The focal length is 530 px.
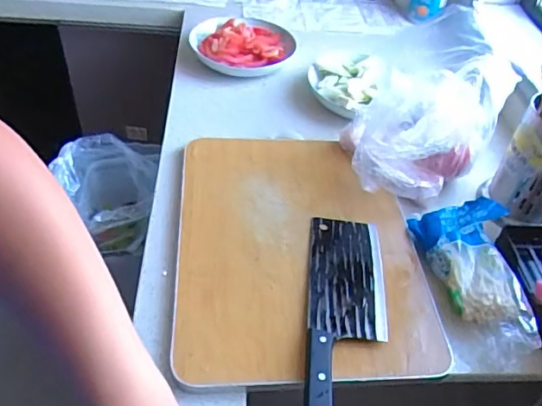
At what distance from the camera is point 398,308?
603 mm

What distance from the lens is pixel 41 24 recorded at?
1.166 m

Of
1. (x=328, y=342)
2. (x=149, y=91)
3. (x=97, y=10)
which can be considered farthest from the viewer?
(x=149, y=91)

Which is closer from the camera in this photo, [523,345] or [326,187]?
[523,345]

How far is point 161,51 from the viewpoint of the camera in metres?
1.188

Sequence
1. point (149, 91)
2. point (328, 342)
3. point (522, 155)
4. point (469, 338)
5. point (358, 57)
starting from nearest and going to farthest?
point (328, 342) < point (469, 338) < point (522, 155) < point (358, 57) < point (149, 91)

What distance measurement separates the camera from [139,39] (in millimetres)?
1178

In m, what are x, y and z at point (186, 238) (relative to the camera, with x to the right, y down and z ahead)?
(-0.102, 0.043, 0.639)

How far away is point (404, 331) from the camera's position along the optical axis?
22.70 inches

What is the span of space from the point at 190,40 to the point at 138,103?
38.6cm

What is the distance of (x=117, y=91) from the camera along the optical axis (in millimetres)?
1307

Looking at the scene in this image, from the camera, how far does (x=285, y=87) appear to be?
3.128 ft

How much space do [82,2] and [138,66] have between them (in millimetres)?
177

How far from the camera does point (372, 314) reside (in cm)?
58.3

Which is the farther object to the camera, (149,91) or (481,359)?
(149,91)

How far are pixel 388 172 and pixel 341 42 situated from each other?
1.748ft

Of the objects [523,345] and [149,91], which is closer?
[523,345]

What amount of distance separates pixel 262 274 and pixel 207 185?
17.4 cm

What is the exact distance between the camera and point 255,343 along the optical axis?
55.2 centimetres

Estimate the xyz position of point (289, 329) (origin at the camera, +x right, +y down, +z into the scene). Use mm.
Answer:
(20, 135, 562)

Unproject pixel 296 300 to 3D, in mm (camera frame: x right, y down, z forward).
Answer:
(28, 109, 588)

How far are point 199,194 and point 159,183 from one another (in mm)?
71

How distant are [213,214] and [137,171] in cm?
25.7
